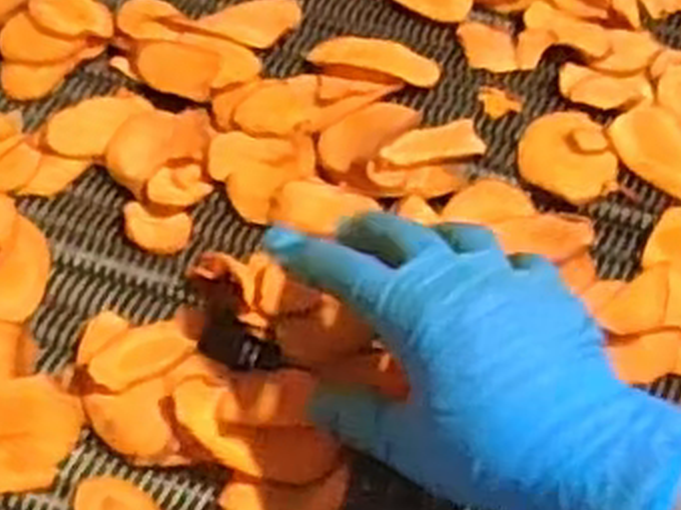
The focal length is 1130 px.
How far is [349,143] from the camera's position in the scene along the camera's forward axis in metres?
0.55

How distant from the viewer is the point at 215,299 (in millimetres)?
493

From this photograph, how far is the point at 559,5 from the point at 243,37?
0.590 feet

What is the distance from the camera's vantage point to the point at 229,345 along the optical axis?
0.48 meters

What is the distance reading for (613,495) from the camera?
328 mm

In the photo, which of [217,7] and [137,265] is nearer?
[137,265]

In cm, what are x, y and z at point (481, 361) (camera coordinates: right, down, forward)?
(4.6, 3.5, 36.8)

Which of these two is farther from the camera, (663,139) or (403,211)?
(663,139)

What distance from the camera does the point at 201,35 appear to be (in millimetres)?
597

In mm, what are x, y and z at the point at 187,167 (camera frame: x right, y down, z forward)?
(-73, -42, 535)

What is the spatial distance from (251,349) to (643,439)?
0.20 metres

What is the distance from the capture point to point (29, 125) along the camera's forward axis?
0.56 metres

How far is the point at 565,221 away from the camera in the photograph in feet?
1.72

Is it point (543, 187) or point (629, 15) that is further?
point (629, 15)

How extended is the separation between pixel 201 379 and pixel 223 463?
38mm

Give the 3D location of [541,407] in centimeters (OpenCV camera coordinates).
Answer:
(6.3, 4.8, 35.5)

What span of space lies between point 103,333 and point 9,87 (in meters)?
0.16

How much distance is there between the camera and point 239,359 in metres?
0.48

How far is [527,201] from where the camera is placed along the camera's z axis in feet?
1.79

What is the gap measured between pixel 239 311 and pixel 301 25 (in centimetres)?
19.8

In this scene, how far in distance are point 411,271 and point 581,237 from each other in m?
0.14

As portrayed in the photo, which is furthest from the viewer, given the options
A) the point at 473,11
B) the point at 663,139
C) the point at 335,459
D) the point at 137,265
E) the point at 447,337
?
the point at 473,11

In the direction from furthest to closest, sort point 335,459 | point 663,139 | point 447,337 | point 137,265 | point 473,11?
point 473,11 > point 663,139 > point 137,265 > point 335,459 > point 447,337
